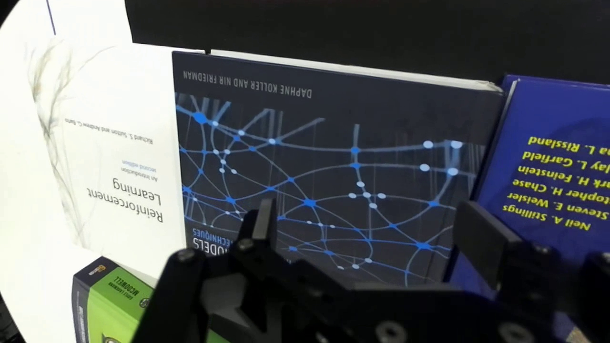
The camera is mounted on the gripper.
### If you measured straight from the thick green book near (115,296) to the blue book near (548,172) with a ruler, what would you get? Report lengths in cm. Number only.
47.0

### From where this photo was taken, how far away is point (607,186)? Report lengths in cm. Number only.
16.5

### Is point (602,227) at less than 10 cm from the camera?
nope

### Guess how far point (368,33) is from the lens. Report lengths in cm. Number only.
22.5

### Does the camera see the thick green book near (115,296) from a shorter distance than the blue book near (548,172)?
nope

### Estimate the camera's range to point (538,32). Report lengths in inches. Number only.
7.6

